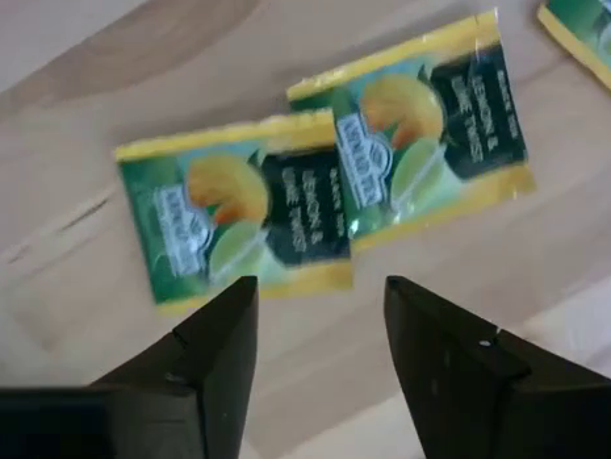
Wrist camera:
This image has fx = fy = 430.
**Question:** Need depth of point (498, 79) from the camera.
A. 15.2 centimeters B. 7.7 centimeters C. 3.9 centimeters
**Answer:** A.

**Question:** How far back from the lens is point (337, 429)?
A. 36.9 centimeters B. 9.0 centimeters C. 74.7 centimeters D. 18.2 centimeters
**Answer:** D.

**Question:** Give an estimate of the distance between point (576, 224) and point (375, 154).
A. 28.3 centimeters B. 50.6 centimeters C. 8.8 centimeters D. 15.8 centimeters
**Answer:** C.

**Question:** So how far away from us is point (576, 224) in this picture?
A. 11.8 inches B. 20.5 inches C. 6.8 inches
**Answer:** C.

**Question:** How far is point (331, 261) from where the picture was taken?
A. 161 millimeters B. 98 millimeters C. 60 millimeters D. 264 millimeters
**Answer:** A.

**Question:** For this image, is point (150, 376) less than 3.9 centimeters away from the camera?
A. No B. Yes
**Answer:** A.

